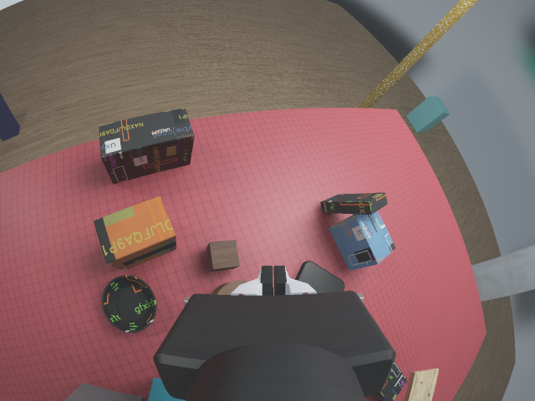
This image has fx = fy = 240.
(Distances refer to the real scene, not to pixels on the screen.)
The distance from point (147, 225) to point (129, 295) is 95mm.
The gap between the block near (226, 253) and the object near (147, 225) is 35mm.
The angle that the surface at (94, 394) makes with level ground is 90 deg.
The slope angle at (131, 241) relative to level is 0 deg.
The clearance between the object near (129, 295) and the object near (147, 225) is 6mm.
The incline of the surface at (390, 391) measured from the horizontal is 0 deg.
